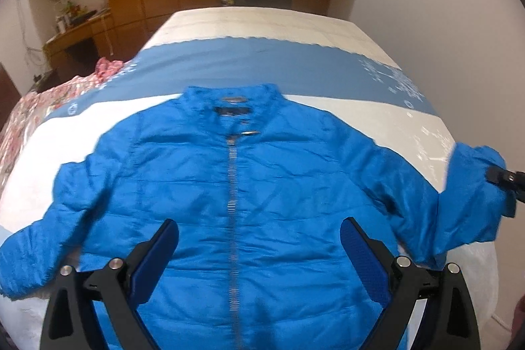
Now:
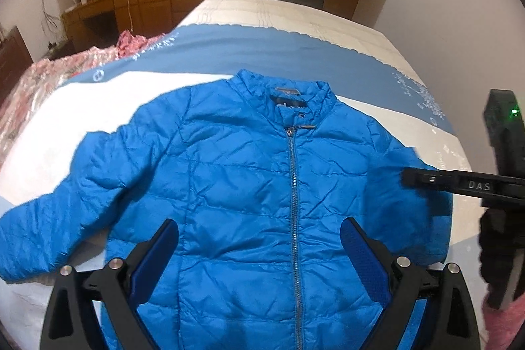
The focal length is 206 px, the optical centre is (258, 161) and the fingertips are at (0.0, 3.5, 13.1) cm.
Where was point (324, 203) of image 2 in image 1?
[264, 209]
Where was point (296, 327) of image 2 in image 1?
[236, 333]
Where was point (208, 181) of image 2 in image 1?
[153, 197]
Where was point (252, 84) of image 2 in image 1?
[196, 100]
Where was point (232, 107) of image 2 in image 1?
[175, 126]
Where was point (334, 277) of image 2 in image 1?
[271, 284]
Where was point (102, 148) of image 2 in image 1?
[72, 176]
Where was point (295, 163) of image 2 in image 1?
[234, 172]
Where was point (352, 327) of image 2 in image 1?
[300, 335]
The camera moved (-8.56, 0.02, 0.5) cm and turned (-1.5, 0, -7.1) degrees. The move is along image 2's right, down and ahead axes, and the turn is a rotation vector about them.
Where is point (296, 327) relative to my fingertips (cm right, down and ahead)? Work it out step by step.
Same point in image 1: (236, 333)
Lens distortion: too large to triangulate
Depth ≈ 15.9 cm
Right of the camera ≈ 3.9 cm
Down from the camera ≈ 17.0 cm
Offset = (right, down, depth) - fingertips = (3.9, 17.0, 15.9) - (0.0, 3.5, 13.1) = (3.9, 13.5, 2.8) cm
Would closing now pinch that exact spot? no
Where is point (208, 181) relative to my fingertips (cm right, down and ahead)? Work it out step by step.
Same point in image 1: (153, 197)
Lens distortion: too large to triangulate
Depth ≈ 24.6 cm
Right of the camera = (x - centre x) * depth / focal length = (208 - 258) * 24.6 / 206 = -6.0 cm
Down from the camera = (y - centre y) * depth / focal length = (181 - 161) * 24.6 / 206 = 2.4 cm
Offset = (right, down, depth) - fingertips = (-6.0, 2.4, 24.6) - (0.0, 3.5, 13.1) = (-6.0, -1.1, 11.5) cm
Would closing now pinch that exact spot? no
